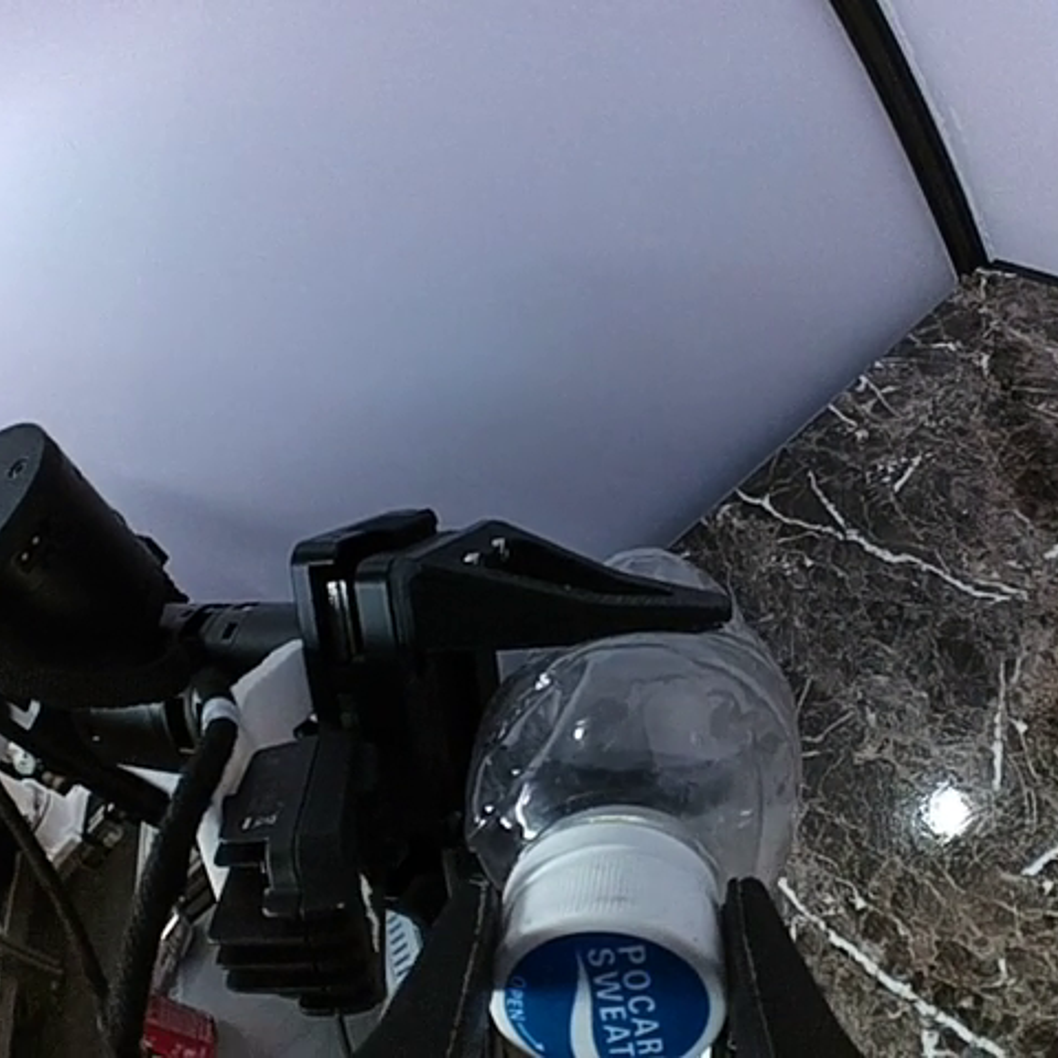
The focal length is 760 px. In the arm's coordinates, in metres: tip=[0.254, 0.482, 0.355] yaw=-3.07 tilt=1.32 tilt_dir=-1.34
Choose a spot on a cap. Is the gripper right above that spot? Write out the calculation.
Cap: pixel (611, 942)
Where the gripper would land: (976, 1054)
Offset right in the image ≈ 0.008 m, ignoring height (the point only appears left of the landing spot because of the viewpoint)
Offset up in the image ≈ -0.009 m, ignoring height (the point only appears above the landing spot because of the viewpoint)
Image right, in the arm's axes = (cos(yaw), sin(yaw)) = (cos(-3.07), sin(-3.07)) = (-0.997, -0.072)
Image up, in the arm's axes = (-sin(yaw), cos(yaw)) = (0.072, -0.997)
Move = offset right · image right + offset up · image up = 0.008 · (-0.997, -0.072) + (-0.009) · (0.072, -0.997) = (-0.009, 0.008) m
New position = tip + move = (0.254, 0.482) + (-0.009, 0.008) = (0.245, 0.490) m
Length of the move = √((-0.009)² + 0.008²) = 0.012 m
Lined up (within 0.02 m)? 0.012 < 0.02, so yes
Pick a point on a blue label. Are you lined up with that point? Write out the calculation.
Blue label: pixel (591, 992)
Where the gripper would land: (976, 1054)
Offset right in the image ≈ 0.003 m
Offset up in the image ≈ -0.013 m, ignoring height (the point only appears above the landing spot because of the viewpoint)
Image right, in the arm's axes = (cos(yaw), sin(yaw)) = (cos(-3.07), sin(-3.07)) = (-0.997, -0.072)
Image up, in the arm's axes = (-sin(yaw), cos(yaw)) = (0.072, -0.997)
Move = offset right · image right + offset up · image up = 0.003 · (-0.997, -0.072) + (-0.013) · (0.072, -0.997) = (-0.004, 0.013) m
New position = tip + move = (0.254, 0.482) + (-0.004, 0.013) = (0.250, 0.495) m
Length of the move = √((-0.004)² + 0.013²) = 0.014 m
Lined up (within 0.02 m)? 0.014 < 0.02, so yes
